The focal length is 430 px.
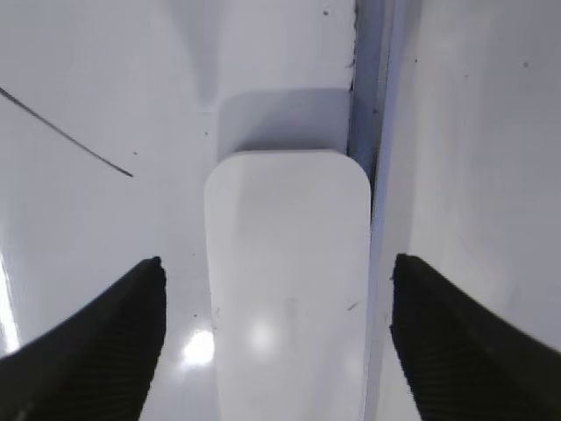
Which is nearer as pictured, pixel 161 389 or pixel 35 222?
pixel 35 222

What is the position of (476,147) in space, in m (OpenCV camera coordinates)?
(0.087, -0.021, 0.194)

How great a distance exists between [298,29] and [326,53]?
1.4 cm

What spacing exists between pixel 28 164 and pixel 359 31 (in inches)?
5.74

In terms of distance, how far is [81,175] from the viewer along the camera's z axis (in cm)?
18.3

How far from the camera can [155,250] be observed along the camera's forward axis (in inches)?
7.69

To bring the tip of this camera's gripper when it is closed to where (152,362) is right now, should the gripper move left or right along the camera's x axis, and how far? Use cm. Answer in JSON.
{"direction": "left", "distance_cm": 3.1}

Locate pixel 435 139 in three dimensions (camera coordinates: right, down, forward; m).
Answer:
(0.068, -0.025, 0.192)

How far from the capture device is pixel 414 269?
0.107 m

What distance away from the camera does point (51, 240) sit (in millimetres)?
192

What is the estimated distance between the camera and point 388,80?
0.581 feet

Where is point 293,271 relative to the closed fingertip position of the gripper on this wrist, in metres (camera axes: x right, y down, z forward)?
(0.005, 0.005, 0.048)

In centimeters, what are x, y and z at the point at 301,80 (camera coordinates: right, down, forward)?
(0.8, -4.6, 17.5)

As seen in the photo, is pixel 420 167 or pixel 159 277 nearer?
pixel 159 277

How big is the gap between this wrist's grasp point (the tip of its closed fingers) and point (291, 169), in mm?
52

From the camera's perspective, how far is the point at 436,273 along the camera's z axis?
10.6cm

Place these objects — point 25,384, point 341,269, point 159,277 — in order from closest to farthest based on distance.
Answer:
point 25,384
point 159,277
point 341,269

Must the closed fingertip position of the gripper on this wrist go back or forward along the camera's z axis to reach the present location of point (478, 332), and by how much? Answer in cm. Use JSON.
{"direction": "back", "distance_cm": 4.0}

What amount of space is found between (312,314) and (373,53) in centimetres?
10.8

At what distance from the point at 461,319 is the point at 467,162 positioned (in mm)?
127

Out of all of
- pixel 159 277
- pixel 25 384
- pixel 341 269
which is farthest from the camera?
pixel 341 269

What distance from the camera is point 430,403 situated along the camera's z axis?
0.097 meters

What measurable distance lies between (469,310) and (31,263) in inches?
7.31

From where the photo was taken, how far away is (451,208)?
20.3cm

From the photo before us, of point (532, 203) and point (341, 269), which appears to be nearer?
point (341, 269)

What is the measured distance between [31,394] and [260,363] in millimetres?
130

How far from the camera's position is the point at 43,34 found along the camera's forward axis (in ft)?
0.540
